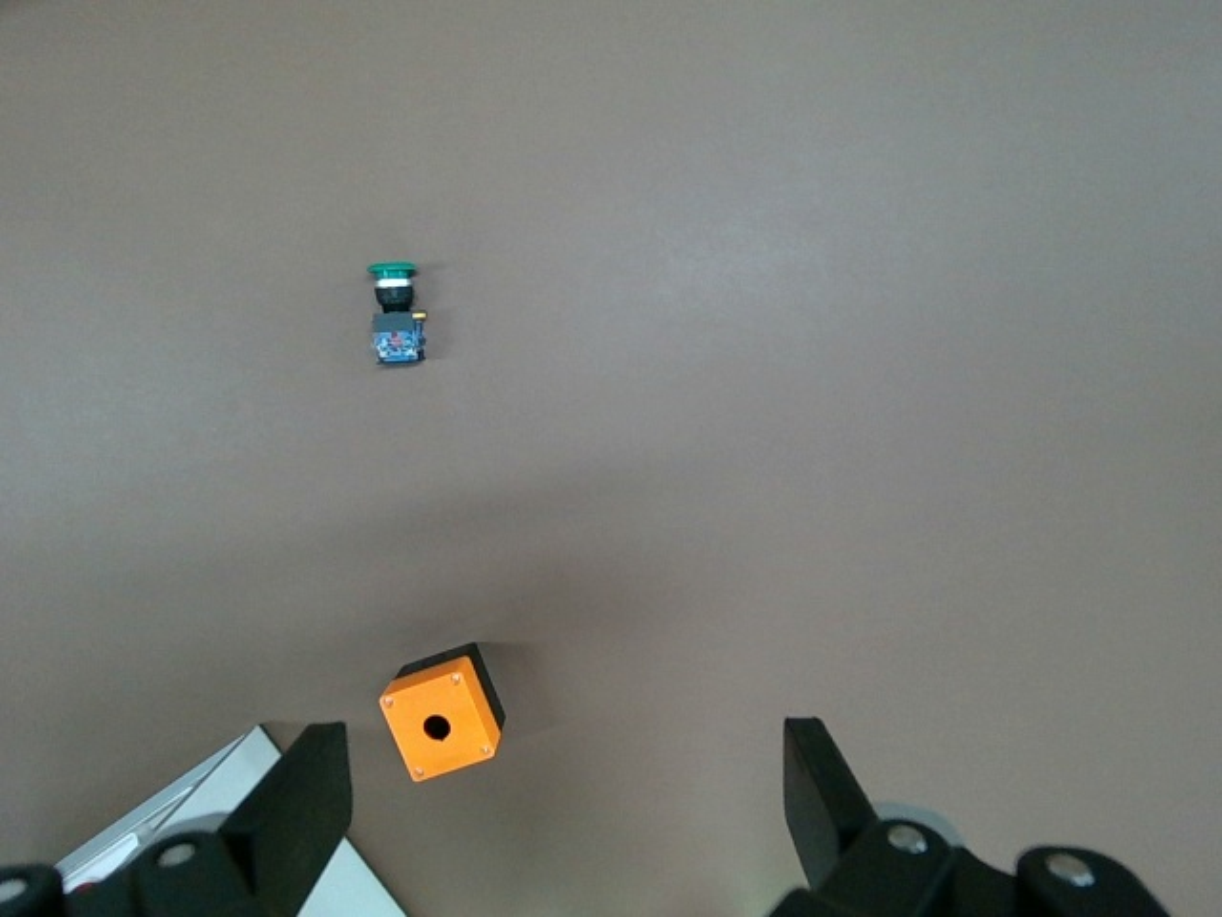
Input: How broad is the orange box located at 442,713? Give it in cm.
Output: 8.3 cm.
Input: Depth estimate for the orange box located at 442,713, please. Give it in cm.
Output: 59.6 cm.
